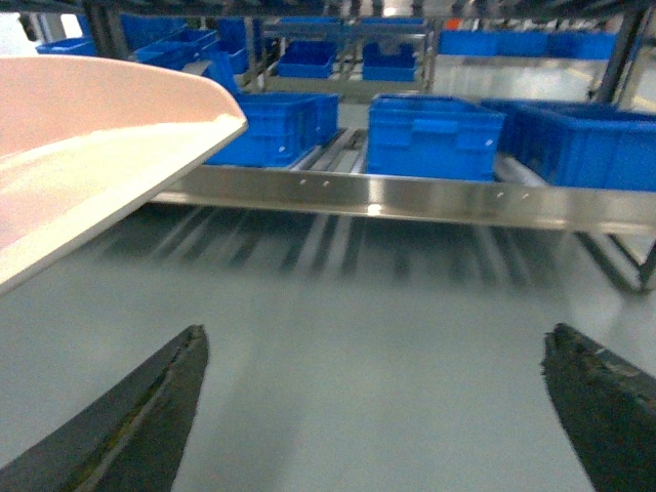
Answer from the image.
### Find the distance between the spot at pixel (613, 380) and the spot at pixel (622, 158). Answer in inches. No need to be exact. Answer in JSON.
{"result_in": 43}

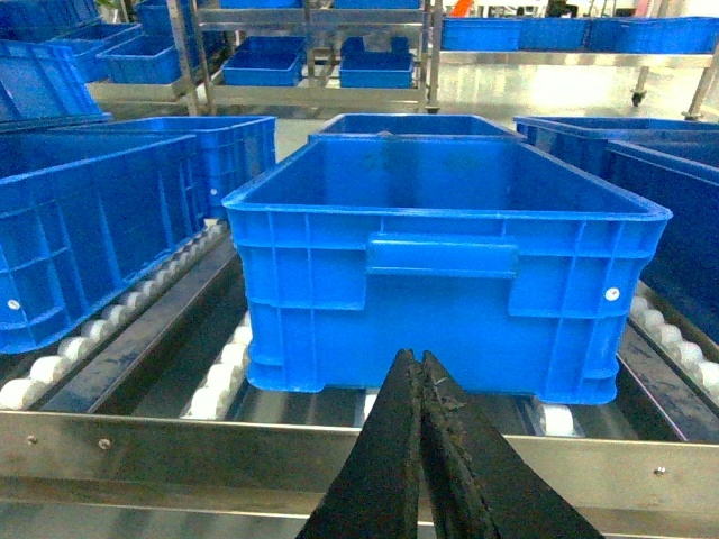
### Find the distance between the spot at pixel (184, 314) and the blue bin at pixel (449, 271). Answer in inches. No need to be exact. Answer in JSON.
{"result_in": 12}

